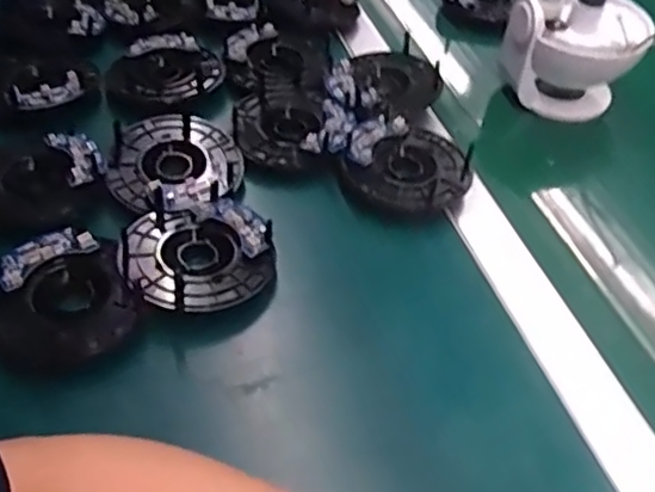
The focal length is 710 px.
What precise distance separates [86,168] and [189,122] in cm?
9.1

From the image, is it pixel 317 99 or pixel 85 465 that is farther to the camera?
pixel 317 99

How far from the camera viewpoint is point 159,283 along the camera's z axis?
451mm

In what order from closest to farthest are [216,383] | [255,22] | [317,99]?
[216,383] → [317,99] → [255,22]

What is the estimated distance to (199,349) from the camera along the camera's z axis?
0.446 m

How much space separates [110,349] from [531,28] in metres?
0.425

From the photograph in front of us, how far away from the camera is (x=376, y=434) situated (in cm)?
42.6

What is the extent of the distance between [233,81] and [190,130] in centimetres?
8.4

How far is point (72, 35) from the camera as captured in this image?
659 mm

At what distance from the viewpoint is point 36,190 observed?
510mm

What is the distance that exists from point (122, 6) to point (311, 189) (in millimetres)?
299

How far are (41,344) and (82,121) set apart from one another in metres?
0.217

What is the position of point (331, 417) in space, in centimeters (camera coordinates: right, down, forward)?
(0.2, 10.4, 42.8)

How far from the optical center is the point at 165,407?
42.0 cm

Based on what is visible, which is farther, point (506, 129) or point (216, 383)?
point (506, 129)

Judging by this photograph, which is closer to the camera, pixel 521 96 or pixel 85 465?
pixel 85 465

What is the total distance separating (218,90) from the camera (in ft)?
2.017

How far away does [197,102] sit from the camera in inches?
23.98

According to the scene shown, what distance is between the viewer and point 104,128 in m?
0.557

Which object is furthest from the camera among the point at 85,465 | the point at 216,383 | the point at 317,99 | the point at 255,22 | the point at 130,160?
the point at 255,22

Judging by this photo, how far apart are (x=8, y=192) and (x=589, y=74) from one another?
1.599 ft

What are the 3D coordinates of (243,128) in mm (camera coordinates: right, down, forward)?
(-68, -95, 570)

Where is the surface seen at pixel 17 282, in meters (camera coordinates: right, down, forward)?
(-0.197, 0.023, 0.446)
